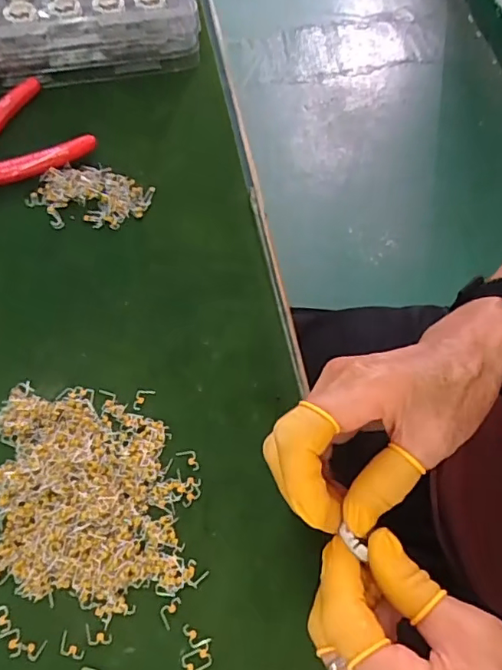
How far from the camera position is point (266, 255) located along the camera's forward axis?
36.6 cm

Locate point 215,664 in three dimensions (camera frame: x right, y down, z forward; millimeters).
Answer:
(-19, 168, 273)

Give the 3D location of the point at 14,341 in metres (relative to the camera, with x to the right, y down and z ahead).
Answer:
(-0.149, 0.004, 0.330)

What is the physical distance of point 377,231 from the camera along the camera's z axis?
4.044 ft

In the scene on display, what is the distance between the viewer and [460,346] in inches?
10.85

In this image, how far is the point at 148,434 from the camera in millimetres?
311

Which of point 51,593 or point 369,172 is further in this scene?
point 369,172

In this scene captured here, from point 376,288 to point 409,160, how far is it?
32.4 cm

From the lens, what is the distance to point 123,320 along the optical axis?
1.127ft

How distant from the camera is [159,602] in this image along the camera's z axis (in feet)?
0.923

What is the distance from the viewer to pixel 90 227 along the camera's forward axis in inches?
14.38

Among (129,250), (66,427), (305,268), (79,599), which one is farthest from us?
(305,268)

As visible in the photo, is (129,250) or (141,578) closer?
(141,578)

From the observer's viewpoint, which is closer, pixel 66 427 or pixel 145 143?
pixel 66 427

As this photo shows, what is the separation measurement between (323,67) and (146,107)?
3.776ft

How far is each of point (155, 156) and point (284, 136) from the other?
1.016 meters

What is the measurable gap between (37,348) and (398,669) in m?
0.256

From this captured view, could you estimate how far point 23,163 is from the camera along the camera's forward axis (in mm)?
364

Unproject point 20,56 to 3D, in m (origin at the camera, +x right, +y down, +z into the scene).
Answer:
(-0.168, -0.202, 0.385)

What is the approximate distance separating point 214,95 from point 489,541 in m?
0.376

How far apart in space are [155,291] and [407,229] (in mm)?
1014

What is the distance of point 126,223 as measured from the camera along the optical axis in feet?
1.209

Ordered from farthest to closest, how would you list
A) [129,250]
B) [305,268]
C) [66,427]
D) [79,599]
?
[305,268], [129,250], [66,427], [79,599]
